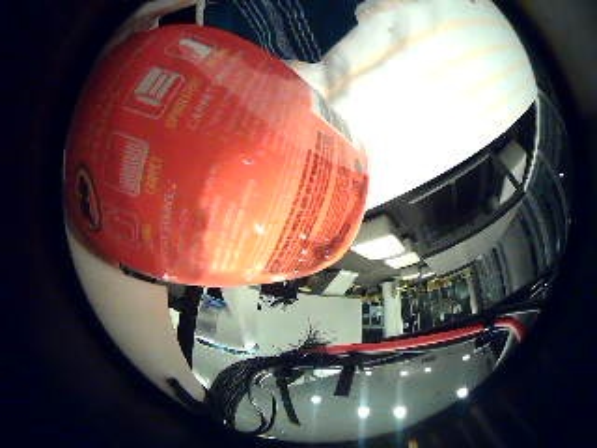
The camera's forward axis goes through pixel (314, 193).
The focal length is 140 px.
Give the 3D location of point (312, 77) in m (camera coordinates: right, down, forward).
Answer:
(-0.010, -0.161, 0.174)

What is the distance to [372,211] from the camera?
1394mm

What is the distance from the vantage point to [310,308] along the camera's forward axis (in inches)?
74.24

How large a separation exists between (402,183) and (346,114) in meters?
0.210

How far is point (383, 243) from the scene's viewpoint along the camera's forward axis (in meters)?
1.376

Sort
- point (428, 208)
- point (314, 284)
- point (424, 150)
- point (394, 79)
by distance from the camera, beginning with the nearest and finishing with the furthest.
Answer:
1. point (394, 79)
2. point (424, 150)
3. point (428, 208)
4. point (314, 284)

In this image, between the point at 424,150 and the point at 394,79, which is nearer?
the point at 394,79

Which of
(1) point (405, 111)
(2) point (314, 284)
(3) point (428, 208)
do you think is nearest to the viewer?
(1) point (405, 111)

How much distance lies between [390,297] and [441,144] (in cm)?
444.4

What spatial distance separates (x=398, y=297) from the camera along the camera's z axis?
2821 millimetres

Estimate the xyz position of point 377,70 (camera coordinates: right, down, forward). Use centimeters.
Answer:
(8.6, -17.0, 15.7)

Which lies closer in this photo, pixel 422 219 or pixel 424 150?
pixel 424 150

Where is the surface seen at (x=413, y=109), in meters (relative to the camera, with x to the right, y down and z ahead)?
(0.159, -0.130, 0.189)

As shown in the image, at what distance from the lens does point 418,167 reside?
0.267 metres

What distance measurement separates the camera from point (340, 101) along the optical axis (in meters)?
0.197

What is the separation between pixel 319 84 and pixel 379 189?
255 millimetres

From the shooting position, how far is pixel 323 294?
267.9 cm

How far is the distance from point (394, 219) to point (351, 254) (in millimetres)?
1117

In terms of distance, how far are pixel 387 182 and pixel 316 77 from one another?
25.4 cm

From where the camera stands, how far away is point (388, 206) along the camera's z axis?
4.335ft

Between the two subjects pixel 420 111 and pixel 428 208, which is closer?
pixel 420 111

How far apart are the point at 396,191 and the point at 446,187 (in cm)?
128.9

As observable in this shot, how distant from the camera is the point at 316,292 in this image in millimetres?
2772
